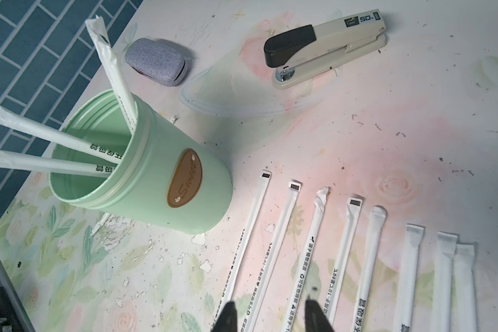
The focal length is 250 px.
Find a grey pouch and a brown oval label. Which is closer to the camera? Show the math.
Grey pouch: at (153, 59), depth ≈ 44.9 cm
Brown oval label: at (185, 184), depth ≈ 25.0 cm
Depths: 25.0 < 44.9
Closer to the camera: brown oval label
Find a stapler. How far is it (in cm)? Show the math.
Pixel: (308, 50)
Edge pixels: (268, 66), (384, 23)
Apparent size = √((384 − 268)² + (66 − 23)²) = 124 px
Actual size ≈ 14.6 cm
Depth = focal length × actual size / apparent size = 250 × 14.6 / 124 = 29.4 cm
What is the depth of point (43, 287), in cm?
40.9
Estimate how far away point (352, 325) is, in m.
0.233
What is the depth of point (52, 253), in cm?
42.9
